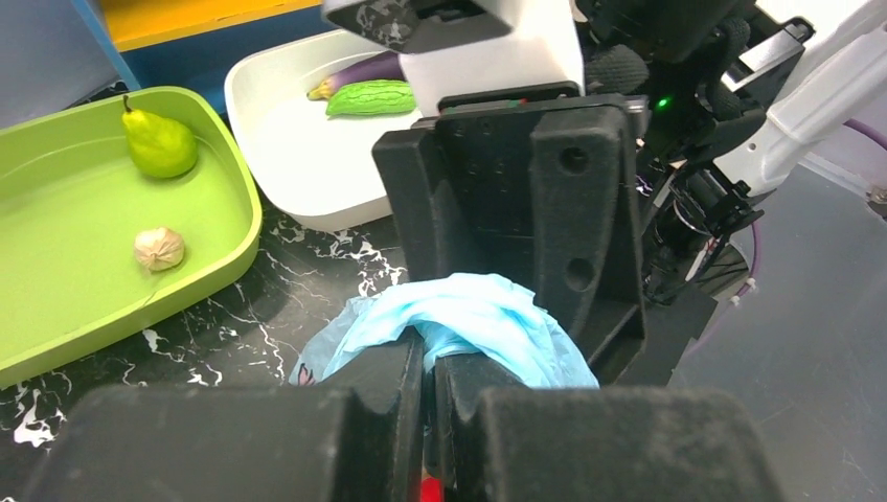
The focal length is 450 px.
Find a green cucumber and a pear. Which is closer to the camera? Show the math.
Green cucumber: pixel (377, 96), depth: about 61.9 cm
Pear: pixel (161, 141), depth: about 52.3 cm
Depths: 52.3 < 61.9
Answer: pear
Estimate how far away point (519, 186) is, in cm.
15.2
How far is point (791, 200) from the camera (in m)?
0.633
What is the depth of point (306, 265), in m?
0.531
